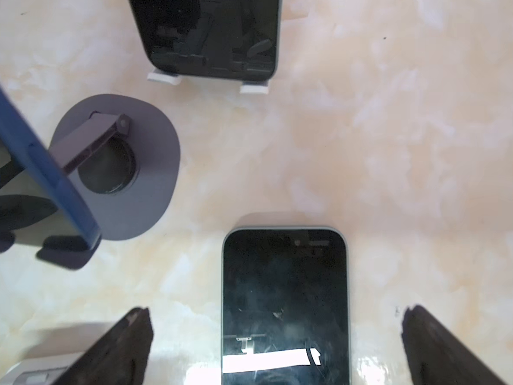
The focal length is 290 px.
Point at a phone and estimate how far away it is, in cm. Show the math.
Location: (284, 266)
Edge pixels: (222, 321), (348, 321)
Apparent size = 348 - 222 = 126 px
Physical size ≈ 6.9 cm
Depth = focal length × physical size / apparent size = 290 × 6.9 / 126 = 15.9 cm
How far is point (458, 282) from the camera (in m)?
0.170
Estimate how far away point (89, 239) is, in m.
0.116
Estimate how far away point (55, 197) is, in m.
0.095
